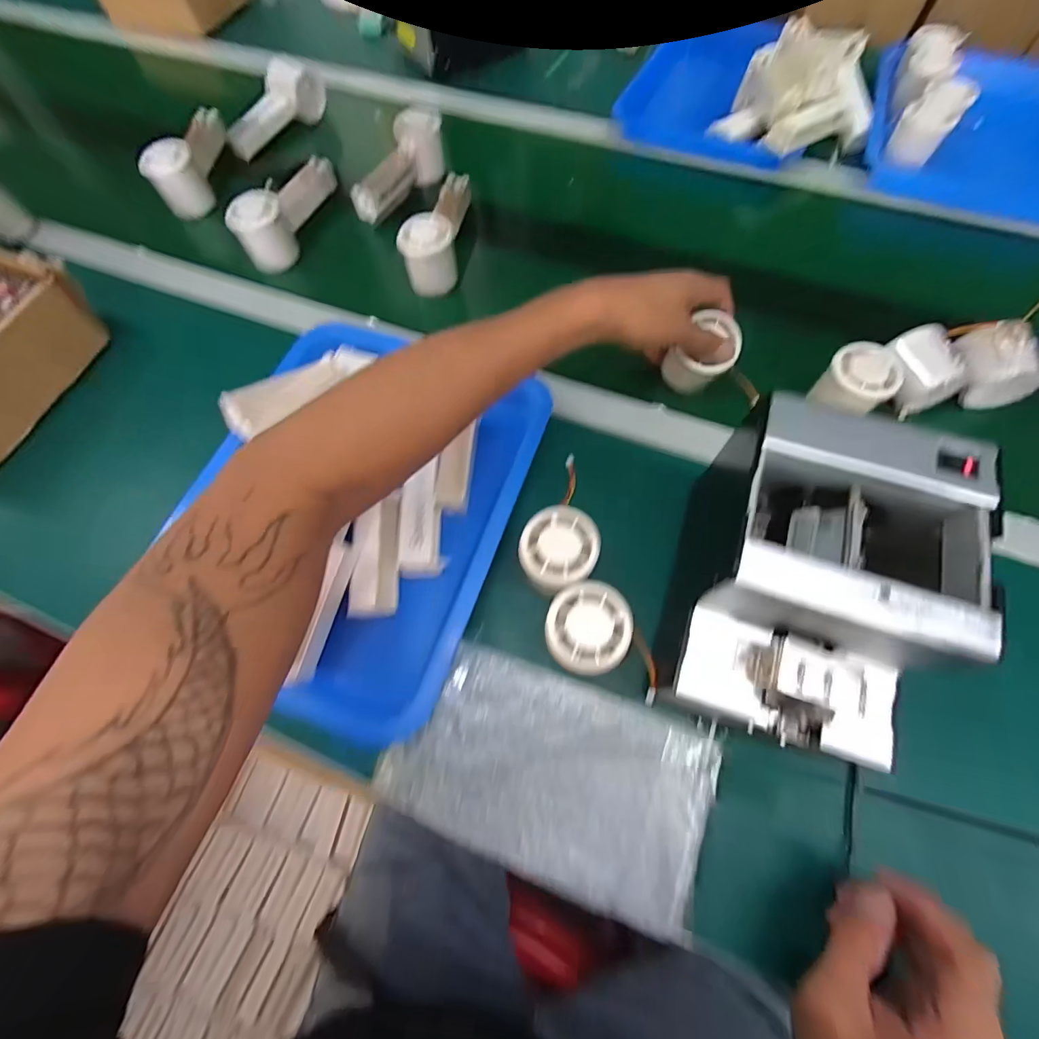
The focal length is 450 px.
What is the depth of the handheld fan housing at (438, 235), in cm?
52.0
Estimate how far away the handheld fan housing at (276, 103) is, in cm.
63.9
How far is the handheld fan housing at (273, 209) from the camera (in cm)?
54.0
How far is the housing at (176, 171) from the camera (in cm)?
60.0
